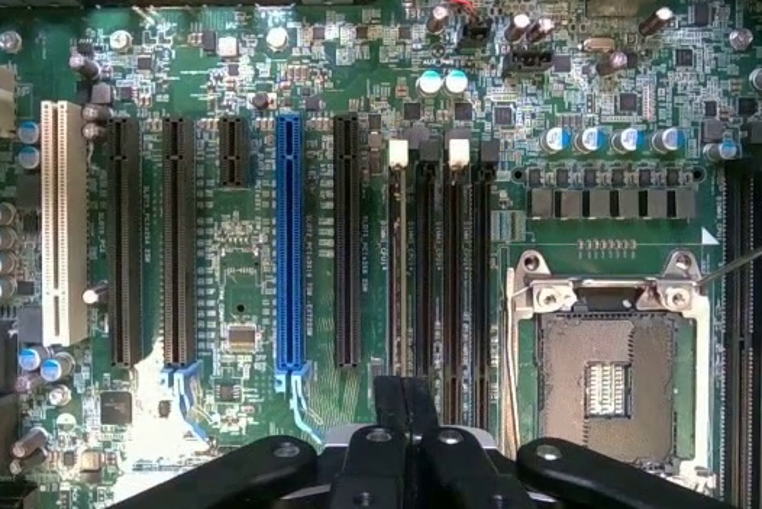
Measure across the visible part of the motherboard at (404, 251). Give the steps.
True size ≈ 26.4 cm
Edges: (12, 272), (724, 234)
Apparent size = √((724 − 12)² + (272 − 234)²) = 713 px
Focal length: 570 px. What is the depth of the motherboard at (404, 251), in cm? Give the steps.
Depth = focal length × true size / apparent size = 570 × 26.4 / 713 = 21.1 cm
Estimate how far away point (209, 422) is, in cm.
21.2
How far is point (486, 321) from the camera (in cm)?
20.7
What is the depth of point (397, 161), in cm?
19.1
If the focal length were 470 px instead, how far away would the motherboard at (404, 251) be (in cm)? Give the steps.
Depth = focal length × true size / apparent size = 470 × 26.4 / 713 = 17.4 cm
